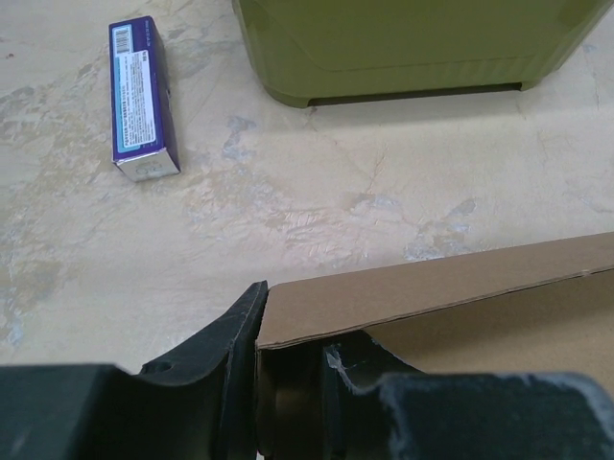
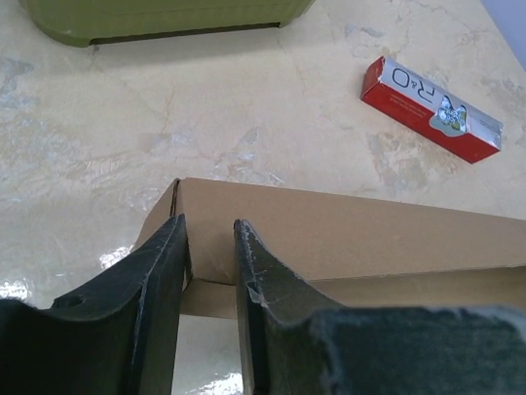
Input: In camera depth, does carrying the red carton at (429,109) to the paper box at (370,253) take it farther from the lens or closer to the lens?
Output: closer
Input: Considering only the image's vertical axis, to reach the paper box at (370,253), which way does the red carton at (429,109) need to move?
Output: down
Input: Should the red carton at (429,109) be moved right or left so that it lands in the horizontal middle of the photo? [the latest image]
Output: left
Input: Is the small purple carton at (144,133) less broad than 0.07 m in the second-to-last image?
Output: yes
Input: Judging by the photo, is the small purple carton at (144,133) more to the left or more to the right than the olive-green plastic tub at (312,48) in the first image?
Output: left
